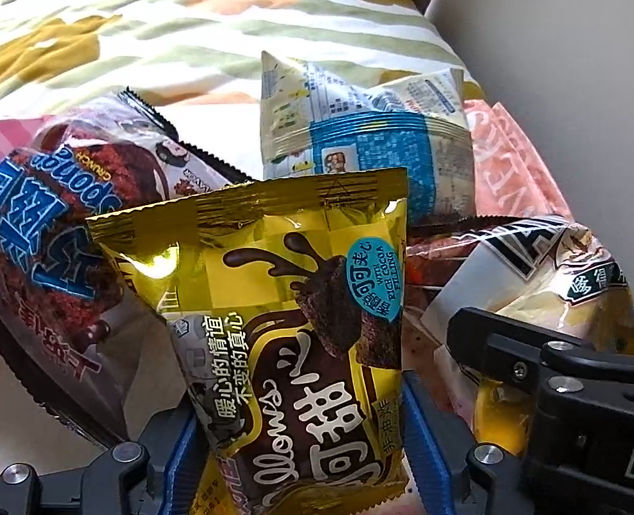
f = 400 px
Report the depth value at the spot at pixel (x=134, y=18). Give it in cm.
Around 57.2 cm.
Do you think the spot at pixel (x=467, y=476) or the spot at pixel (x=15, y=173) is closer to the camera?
the spot at pixel (x=467, y=476)
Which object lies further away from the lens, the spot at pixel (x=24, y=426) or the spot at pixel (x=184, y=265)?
The spot at pixel (x=24, y=426) is further away.
